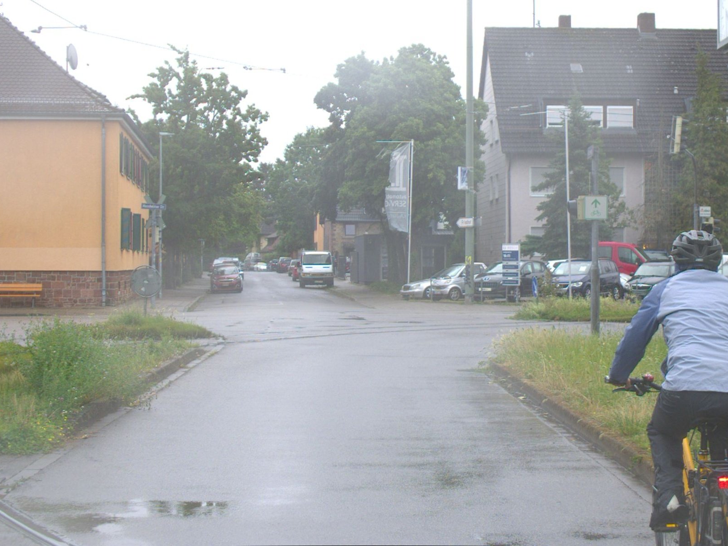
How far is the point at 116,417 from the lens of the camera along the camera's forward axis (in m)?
15.2

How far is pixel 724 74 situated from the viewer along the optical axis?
241 ft

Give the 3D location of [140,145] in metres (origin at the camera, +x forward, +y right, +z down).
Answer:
(57.88, -8.31, -4.71)

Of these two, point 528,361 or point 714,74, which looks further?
point 714,74

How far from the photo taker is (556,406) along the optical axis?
1705 cm

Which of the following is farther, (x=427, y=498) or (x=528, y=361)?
(x=528, y=361)

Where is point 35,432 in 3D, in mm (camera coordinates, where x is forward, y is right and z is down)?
(12467, -2623, 1265)

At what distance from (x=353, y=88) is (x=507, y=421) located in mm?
63654

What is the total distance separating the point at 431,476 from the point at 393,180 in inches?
2405

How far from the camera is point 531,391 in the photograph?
19.4 meters

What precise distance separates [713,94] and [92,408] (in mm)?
62620

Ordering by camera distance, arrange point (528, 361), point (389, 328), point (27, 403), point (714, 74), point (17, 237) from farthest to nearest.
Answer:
point (714, 74), point (17, 237), point (389, 328), point (528, 361), point (27, 403)

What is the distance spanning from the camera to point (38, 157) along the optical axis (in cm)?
5440

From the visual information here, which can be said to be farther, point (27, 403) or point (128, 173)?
point (128, 173)

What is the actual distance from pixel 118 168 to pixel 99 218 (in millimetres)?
1856

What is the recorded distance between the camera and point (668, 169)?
7369 cm

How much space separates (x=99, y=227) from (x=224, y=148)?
25743 mm

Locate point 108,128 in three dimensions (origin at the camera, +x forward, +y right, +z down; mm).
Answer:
(54605, -8947, -5035)

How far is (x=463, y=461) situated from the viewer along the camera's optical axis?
1213 centimetres

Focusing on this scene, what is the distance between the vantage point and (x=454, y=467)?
12.0 metres

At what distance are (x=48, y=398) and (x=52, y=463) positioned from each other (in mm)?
2268

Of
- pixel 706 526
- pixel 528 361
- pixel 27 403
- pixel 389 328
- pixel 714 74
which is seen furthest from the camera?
pixel 714 74

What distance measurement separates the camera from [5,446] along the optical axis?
12.4 meters
